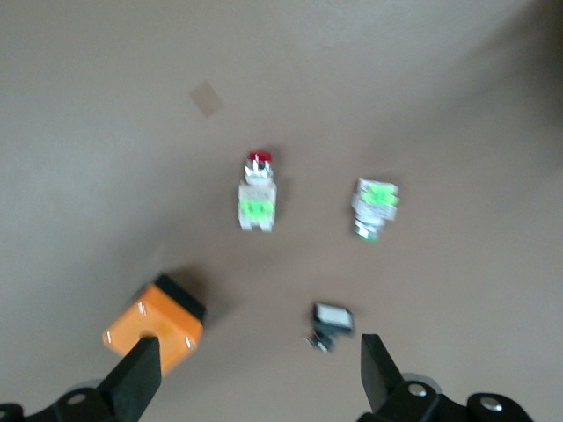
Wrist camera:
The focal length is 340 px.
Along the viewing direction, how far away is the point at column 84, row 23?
About 12.4 in
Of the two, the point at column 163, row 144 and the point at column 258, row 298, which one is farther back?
The point at column 258, row 298
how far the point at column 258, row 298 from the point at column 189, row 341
About 3.8 in
